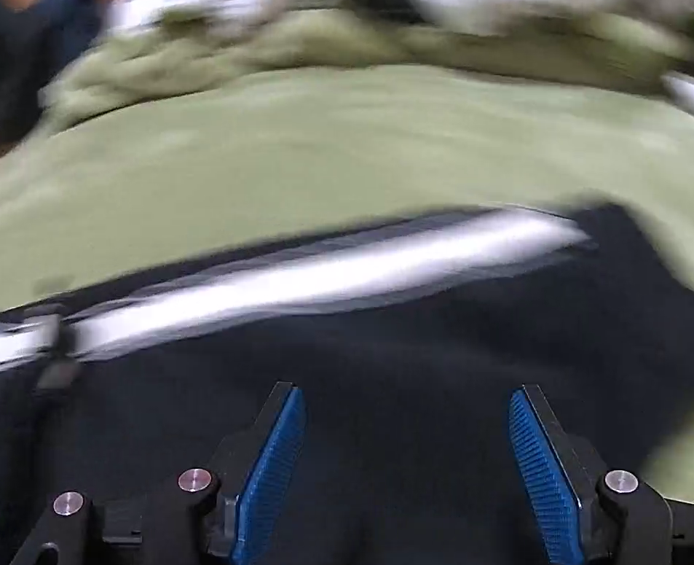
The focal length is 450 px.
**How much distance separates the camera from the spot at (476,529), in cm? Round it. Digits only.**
17

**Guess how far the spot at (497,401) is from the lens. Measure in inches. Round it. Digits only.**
8

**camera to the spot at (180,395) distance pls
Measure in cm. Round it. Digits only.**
23

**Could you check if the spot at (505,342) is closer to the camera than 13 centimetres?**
Nope

